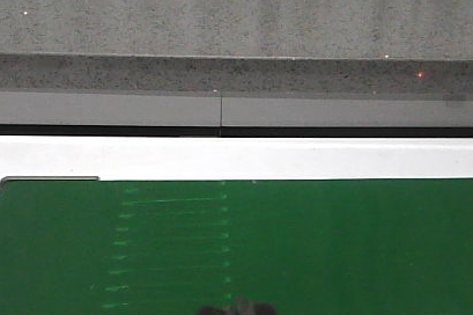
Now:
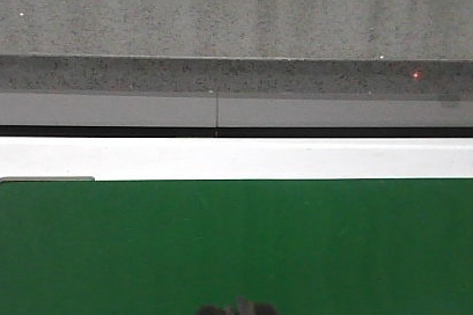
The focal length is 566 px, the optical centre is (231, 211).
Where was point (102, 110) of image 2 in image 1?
[106, 109]
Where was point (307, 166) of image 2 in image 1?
[311, 165]
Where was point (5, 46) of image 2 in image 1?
[9, 45]
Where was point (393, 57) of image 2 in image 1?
[398, 56]
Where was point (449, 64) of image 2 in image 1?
[454, 64]
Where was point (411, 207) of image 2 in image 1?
[416, 208]
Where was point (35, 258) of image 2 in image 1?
[40, 257]
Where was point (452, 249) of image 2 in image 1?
[457, 249]
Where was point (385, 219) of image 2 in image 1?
[390, 219]
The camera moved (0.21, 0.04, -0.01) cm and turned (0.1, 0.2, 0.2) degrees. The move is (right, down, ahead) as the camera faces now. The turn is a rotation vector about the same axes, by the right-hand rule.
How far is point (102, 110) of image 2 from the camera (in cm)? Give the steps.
In image 1: (106, 109)
Lens distortion: small
Corrected for the turn = (106, 109) rotated by (-0.1, -0.2, -0.2) degrees = (104, 110)
Shift in x = 104 - 102 = 2 px, too small to triangulate
Depth by eye: about 62.3 cm
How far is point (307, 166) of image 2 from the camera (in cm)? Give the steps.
In image 1: (311, 165)
Lens distortion: small
Corrected for the turn = (311, 165) rotated by (-0.1, -0.2, -0.2) degrees = (309, 166)
Shift in x = 309 - 307 = 2 px, too small to triangulate
Depth by eye: about 59.9 cm
